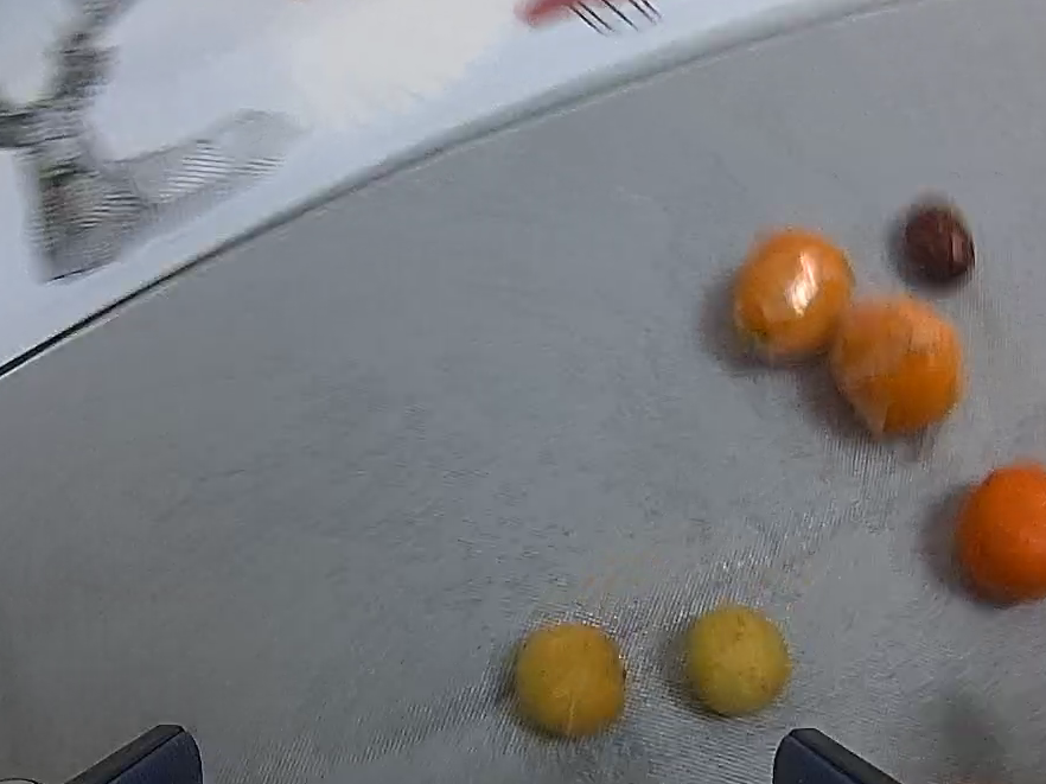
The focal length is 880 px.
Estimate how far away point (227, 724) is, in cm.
22.9
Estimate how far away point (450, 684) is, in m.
0.224
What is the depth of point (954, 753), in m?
0.190
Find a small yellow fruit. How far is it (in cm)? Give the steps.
Position in the image: (568, 674)
Endpoints: (569, 623), (569, 737)
Apparent size = 737 - 623 = 114 px
Real size: about 2.7 cm
Depth = focal length * real size / apparent size = 880 * 2.7 / 114 = 20.8 cm
